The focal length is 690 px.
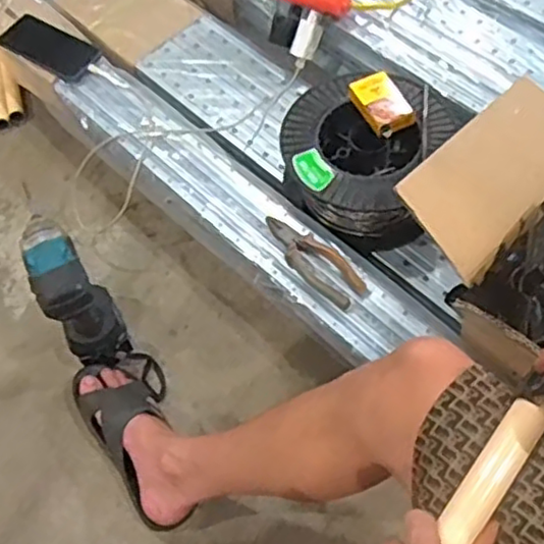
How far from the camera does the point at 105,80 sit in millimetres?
1079

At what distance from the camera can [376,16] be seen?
1.104 metres

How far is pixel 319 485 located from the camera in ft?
2.120

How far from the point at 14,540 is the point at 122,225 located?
0.497 metres

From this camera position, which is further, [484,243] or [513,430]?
[484,243]

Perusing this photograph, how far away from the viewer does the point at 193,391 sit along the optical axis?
986 mm

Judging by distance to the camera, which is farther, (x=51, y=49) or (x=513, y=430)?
(x=51, y=49)

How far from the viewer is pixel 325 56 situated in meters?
1.209

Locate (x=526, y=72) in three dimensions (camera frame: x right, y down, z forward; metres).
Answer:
(0.404, -0.316, 1.107)

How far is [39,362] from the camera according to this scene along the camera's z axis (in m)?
1.022

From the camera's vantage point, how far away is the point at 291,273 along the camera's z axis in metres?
0.892

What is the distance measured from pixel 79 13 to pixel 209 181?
19.52 inches

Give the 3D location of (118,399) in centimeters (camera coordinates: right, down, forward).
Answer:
(-20.7, 17.3, 92.5)

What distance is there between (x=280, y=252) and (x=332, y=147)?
202 mm

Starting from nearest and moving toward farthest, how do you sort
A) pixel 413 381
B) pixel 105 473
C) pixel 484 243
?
pixel 413 381 < pixel 484 243 < pixel 105 473

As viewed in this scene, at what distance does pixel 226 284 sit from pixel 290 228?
7.42 inches

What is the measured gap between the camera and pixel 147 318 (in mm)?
1063

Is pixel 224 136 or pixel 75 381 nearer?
pixel 75 381

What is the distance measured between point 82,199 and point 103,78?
20.1 cm

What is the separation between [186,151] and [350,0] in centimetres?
36.4

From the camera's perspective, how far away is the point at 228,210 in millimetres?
949

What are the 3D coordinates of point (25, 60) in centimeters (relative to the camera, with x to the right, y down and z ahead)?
(-38.2, -32.8, 109.7)

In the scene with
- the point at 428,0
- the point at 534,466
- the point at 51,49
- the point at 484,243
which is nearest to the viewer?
the point at 534,466
